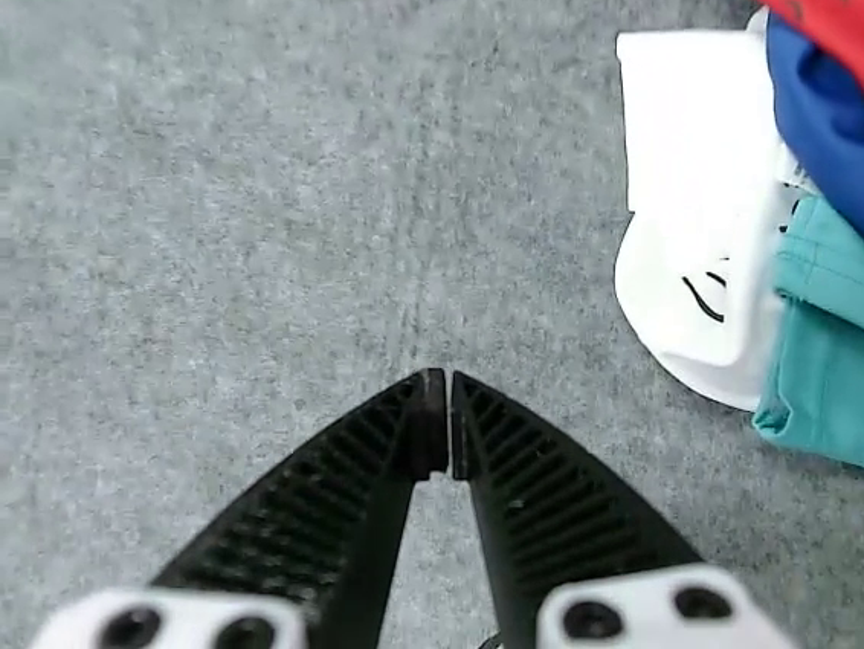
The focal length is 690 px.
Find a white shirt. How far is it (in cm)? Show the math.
Position in the image: (695, 205)
Edges: (712, 398), (716, 30)
Apparent size = √((716 − 712)² + (398 − 30)²) = 368 px
True size ≈ 13.5 cm
Depth = focal length × true size ÷ apparent size = 690 × 13.5 ÷ 368 = 25.3 cm
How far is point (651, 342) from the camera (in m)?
0.257
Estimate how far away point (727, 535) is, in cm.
24.6
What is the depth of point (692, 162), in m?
0.261
